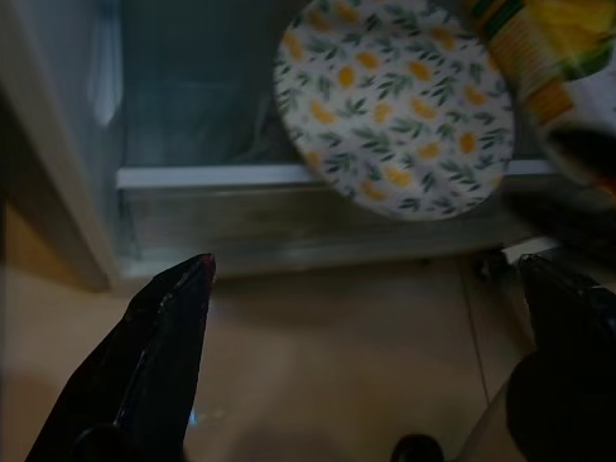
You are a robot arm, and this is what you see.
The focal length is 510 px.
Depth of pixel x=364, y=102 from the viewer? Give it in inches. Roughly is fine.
I'd estimate 11 in.
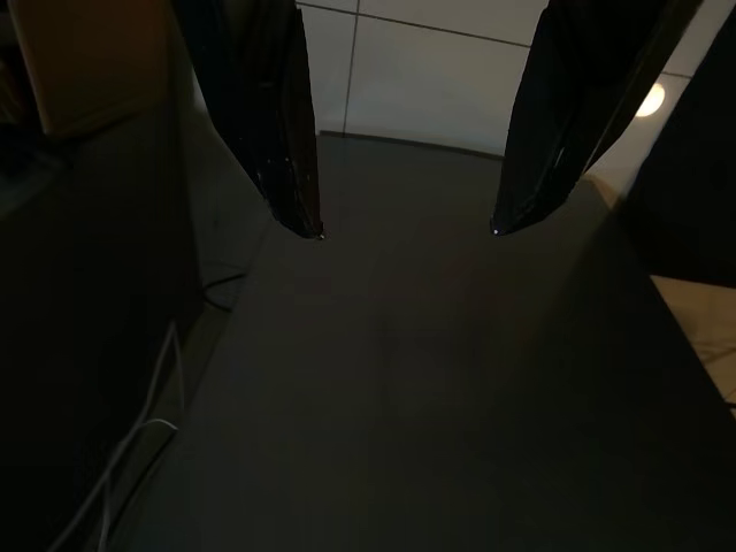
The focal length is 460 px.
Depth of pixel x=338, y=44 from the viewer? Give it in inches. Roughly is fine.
I'd estimate 26 in.
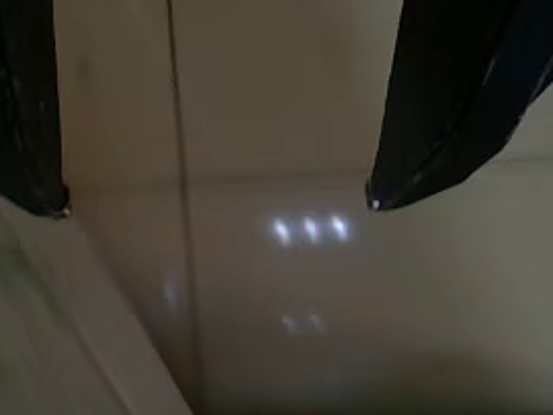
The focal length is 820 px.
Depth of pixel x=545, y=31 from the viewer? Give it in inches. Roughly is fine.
I'd estimate 3 in.
